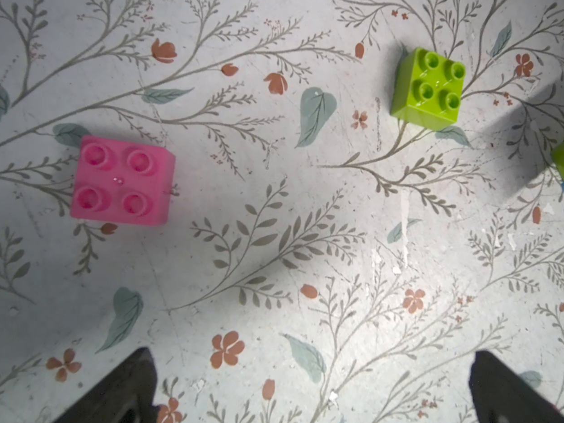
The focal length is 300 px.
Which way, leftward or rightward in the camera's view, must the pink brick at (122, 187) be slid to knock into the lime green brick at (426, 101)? Rightward
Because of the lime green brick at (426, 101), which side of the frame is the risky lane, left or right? Right
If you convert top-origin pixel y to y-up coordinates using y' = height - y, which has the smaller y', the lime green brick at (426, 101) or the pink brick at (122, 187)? The pink brick
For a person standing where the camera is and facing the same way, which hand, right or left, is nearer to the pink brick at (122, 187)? Left
